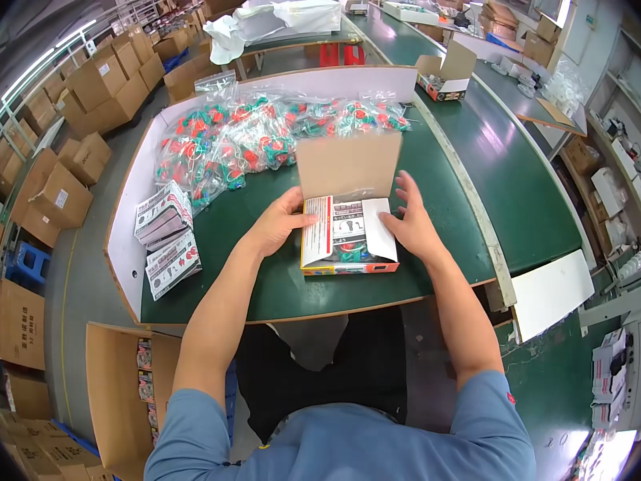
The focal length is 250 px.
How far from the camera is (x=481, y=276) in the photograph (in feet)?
1.390

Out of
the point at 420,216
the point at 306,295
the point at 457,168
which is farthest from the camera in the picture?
the point at 457,168

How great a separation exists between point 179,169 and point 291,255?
0.366 m

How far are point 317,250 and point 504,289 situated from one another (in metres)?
0.402

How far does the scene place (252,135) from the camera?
56.1 centimetres

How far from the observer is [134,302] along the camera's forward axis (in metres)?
0.422

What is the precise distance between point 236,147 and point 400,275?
481 millimetres

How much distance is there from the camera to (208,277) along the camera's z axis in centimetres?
49.7

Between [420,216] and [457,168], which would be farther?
[457,168]

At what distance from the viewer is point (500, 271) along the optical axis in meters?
0.423

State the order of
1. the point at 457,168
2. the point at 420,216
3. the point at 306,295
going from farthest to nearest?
the point at 457,168 → the point at 306,295 → the point at 420,216

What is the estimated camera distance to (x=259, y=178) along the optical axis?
1.898 feet

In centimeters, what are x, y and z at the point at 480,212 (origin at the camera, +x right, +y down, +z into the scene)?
(36.9, -6.5, 48.2)

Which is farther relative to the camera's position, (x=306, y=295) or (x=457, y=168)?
(x=457, y=168)

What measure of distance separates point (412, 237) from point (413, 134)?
15.44 inches

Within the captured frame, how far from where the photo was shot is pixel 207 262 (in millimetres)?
497

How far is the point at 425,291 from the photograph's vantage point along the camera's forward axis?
435 mm

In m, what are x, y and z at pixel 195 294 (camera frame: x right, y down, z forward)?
(-0.278, 0.120, 0.488)

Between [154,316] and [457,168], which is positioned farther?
[457,168]

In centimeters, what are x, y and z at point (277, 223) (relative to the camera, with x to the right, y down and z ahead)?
(-7.2, -2.9, 41.2)

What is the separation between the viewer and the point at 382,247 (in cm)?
41.5

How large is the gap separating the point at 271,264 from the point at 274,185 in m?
0.202

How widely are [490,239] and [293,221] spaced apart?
42.5 cm
